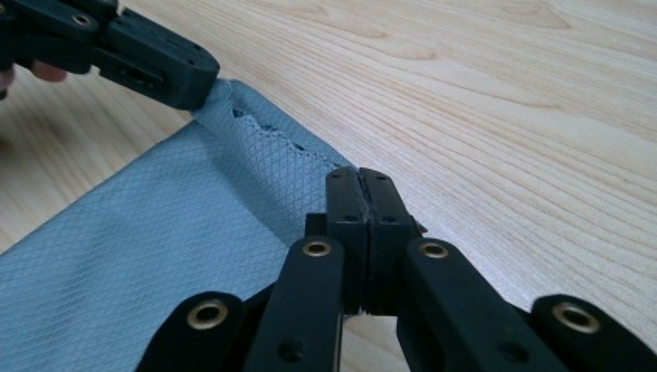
What's the camera's distance to point (115, 152) (centimeters)?
16.9 centimeters.
Between point (316, 70) and point (471, 148), which is at greater depth?
Point (316, 70).
Depth reading at point (177, 146) (centimeters)?
16.1 centimeters.
